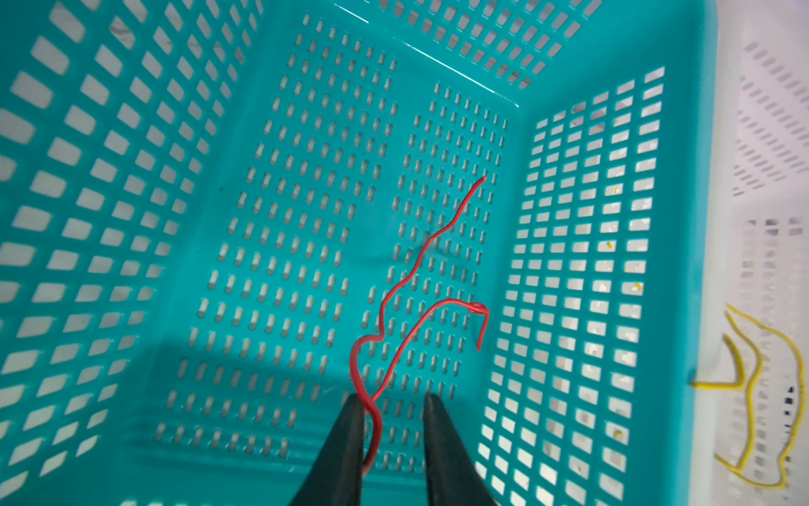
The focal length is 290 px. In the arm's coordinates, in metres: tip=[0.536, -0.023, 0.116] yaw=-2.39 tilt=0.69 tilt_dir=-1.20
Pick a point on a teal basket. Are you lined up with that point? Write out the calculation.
Teal basket: at (109, 174)
Going straight down, the gripper lands at: (354, 363)
Gap right in the image ≈ -0.100 m
Gap up in the image ≈ 0.078 m
Image right, in the arm's axes = (cos(yaw), sin(yaw)) = (cos(-2.39), sin(-2.39)) = (-0.731, -0.683)
Image up, in the arm's axes = (-sin(yaw), cos(yaw)) = (0.683, -0.731)
Move = gap right × image right + gap up × image up = -0.100 × (-0.731, -0.683) + 0.078 × (0.683, -0.731) = (0.126, 0.011) m
New position = tip + move = (0.536, -0.023) + (0.126, 0.011) = (0.662, -0.012) m
Length of the move = √(0.126² + 0.011²) = 0.126 m
Lined up (within 0.02 m)? 0.126 ≥ 0.02, so no
